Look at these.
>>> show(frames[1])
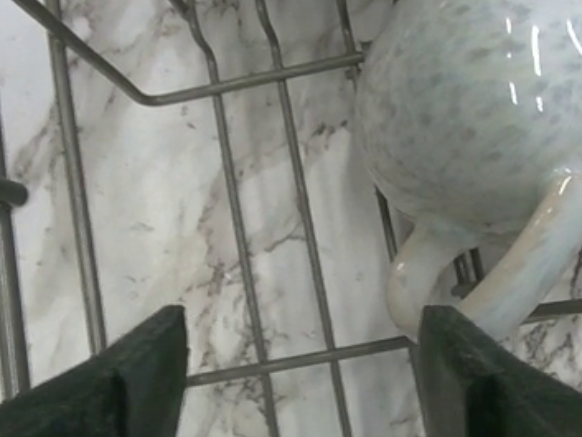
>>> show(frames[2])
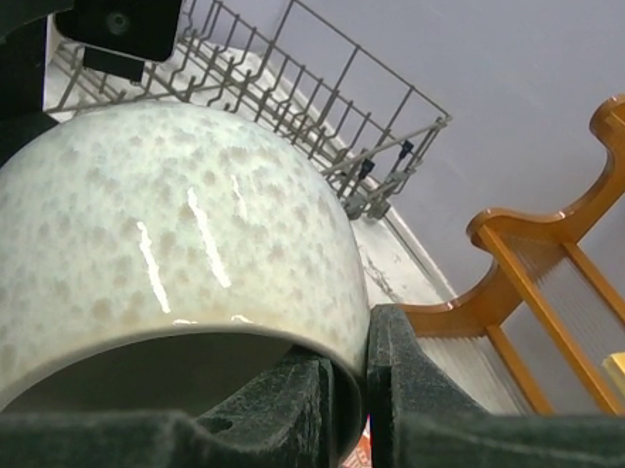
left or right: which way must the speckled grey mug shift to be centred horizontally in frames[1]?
left
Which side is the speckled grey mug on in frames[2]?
left
